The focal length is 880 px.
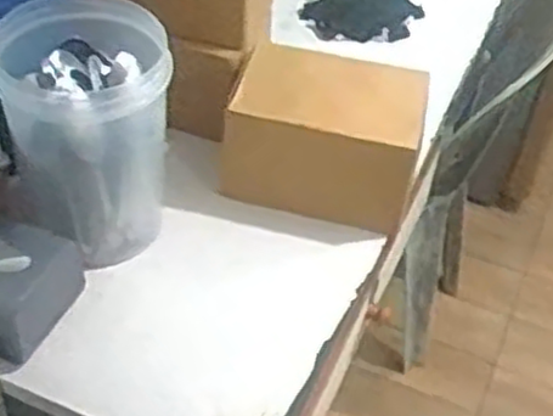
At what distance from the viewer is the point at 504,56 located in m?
1.556

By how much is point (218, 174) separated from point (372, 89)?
221 millimetres

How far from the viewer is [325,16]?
128.6 cm

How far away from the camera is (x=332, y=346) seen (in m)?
0.871

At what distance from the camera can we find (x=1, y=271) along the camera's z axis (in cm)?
80.4

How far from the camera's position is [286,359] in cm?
87.5

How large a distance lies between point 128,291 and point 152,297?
26 mm

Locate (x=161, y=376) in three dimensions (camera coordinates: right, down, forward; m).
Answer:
(-0.113, 0.164, 0.854)

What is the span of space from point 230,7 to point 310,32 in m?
0.309

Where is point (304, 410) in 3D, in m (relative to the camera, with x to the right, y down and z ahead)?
(0.026, 0.187, 0.812)

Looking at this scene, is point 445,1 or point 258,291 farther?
point 445,1

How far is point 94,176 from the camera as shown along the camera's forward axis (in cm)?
82.2

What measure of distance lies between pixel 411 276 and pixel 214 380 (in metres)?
0.839

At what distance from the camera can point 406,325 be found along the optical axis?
1.704m

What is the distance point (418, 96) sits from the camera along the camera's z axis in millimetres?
931

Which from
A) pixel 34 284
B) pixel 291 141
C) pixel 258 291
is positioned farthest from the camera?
pixel 291 141

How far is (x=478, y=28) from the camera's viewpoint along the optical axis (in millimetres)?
1276

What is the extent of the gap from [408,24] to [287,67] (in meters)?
0.371

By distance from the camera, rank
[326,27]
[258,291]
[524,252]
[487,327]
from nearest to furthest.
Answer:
[258,291] → [326,27] → [487,327] → [524,252]

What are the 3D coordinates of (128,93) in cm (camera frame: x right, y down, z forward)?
(-12.9, -10.0, 76.7)

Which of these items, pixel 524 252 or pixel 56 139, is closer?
pixel 56 139

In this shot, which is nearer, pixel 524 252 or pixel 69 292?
pixel 69 292

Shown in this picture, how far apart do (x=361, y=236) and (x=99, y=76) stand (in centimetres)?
33.6
